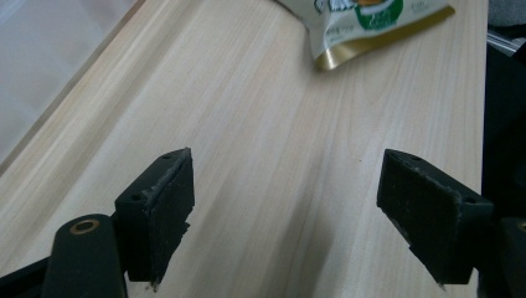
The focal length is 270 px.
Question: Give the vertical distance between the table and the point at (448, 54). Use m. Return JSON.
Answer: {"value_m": 0.000}

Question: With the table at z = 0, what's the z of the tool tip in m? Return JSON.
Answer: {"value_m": 0.022}

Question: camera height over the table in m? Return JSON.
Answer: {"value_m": 0.126}

